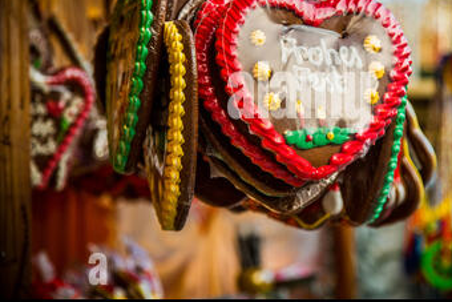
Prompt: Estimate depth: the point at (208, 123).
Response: 0.812 m

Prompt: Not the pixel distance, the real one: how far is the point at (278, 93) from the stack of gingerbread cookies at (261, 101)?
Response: 0.015 m

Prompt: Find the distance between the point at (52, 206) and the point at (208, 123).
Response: 0.975 m

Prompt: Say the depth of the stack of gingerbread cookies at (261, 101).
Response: 0.790 m

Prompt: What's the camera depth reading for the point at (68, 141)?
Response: 1.147 m

